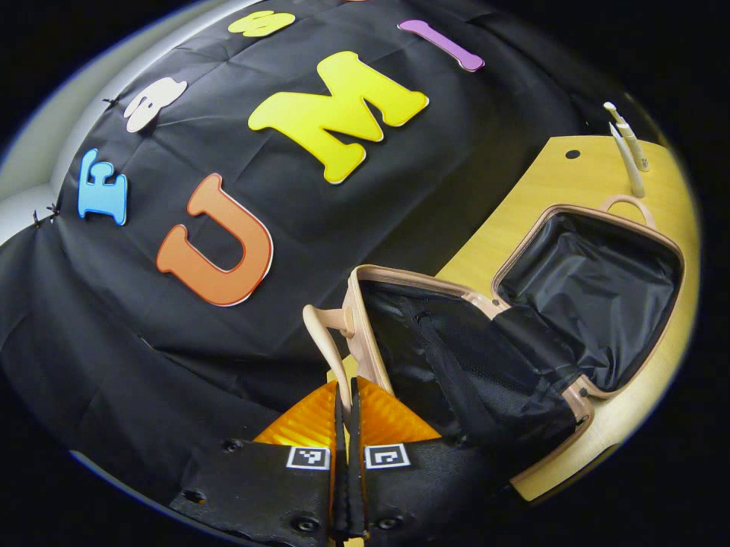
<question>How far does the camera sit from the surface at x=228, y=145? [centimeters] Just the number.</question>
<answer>40.7</answer>
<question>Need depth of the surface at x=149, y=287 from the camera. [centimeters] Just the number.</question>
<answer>45.4</answer>
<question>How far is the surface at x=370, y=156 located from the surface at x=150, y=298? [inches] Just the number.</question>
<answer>26.7</answer>
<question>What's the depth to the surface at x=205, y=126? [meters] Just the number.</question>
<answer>0.374</answer>
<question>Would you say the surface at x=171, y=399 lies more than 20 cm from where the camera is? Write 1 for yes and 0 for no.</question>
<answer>1</answer>
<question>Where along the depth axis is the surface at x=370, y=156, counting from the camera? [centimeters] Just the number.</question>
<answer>45.9</answer>
